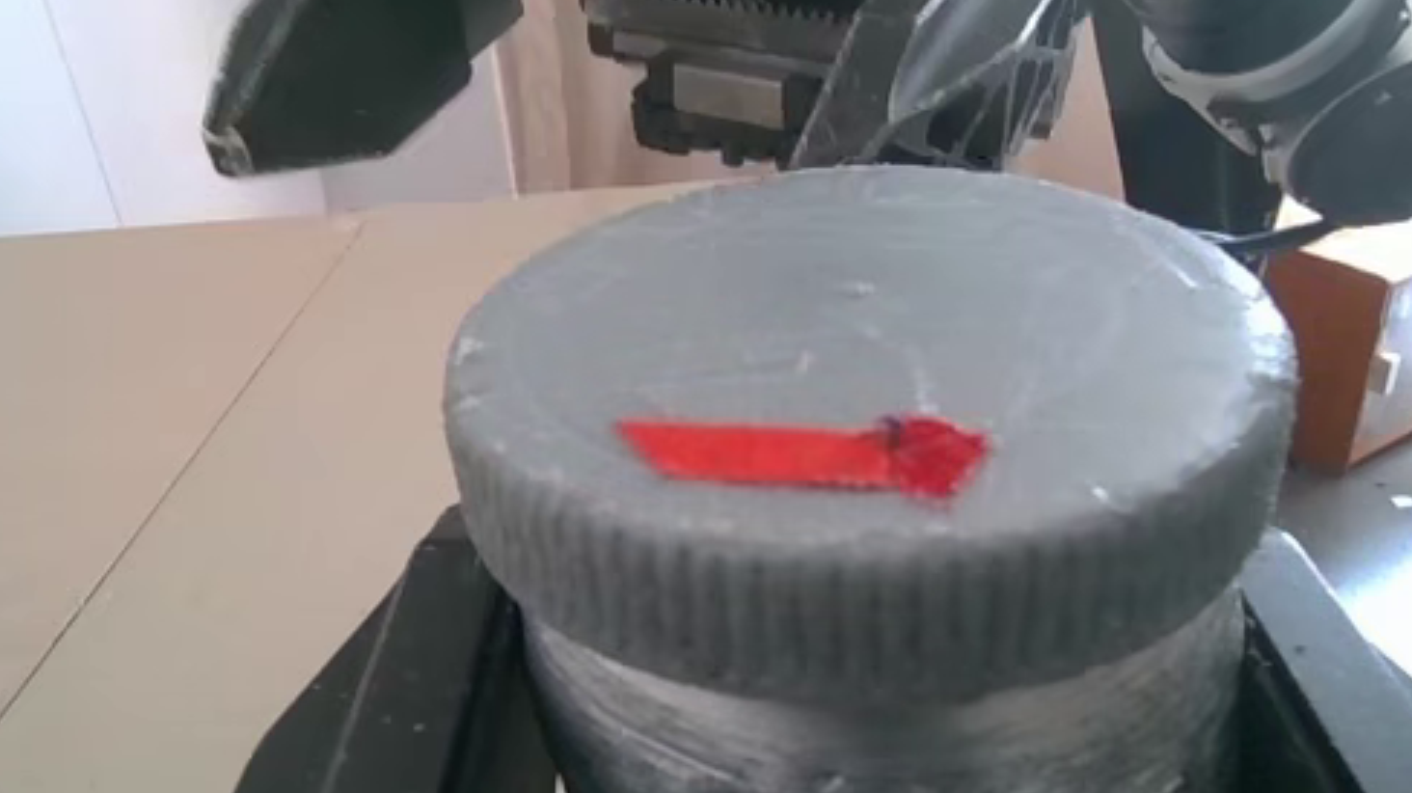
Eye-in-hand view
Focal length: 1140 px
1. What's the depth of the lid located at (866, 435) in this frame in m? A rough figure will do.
about 0.06 metres
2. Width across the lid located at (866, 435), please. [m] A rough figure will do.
about 0.04 metres
